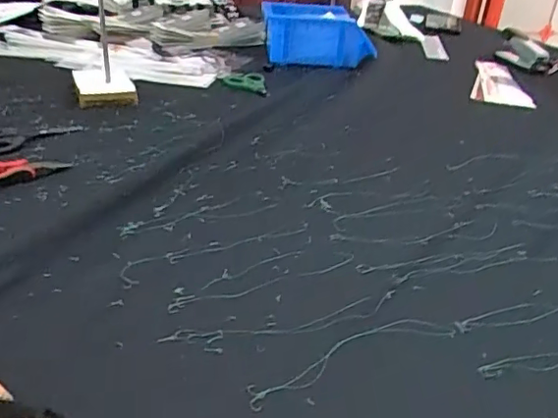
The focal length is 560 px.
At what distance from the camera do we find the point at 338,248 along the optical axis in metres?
0.450

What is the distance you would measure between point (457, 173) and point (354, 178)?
0.114m

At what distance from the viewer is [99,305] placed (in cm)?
36.8

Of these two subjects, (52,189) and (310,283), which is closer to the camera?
(310,283)

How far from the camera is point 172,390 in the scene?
31.9cm

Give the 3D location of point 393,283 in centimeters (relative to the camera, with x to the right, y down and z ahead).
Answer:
(8.5, 5.5, 41.7)

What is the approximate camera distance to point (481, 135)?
27.33 inches

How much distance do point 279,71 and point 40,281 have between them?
0.572 meters

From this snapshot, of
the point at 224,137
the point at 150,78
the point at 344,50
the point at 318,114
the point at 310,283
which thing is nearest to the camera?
the point at 310,283

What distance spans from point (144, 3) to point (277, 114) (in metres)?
0.462

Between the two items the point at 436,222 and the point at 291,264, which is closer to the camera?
the point at 291,264

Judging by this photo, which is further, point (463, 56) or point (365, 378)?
point (463, 56)

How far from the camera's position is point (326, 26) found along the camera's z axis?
0.894 meters

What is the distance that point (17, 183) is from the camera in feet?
1.624

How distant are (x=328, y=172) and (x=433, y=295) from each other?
0.206 meters

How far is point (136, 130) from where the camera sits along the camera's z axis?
630 mm

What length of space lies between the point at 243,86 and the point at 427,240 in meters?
0.414

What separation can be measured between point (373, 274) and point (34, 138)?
1.258 feet

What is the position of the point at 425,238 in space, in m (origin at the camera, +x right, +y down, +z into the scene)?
(0.125, 0.026, 0.477)

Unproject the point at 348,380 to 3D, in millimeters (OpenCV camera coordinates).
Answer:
(41, 101, 329)

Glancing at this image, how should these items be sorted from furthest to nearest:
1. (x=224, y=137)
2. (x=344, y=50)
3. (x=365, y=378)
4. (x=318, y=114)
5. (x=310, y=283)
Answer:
(x=344, y=50), (x=318, y=114), (x=224, y=137), (x=310, y=283), (x=365, y=378)

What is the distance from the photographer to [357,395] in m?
0.320

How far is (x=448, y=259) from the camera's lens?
447 mm
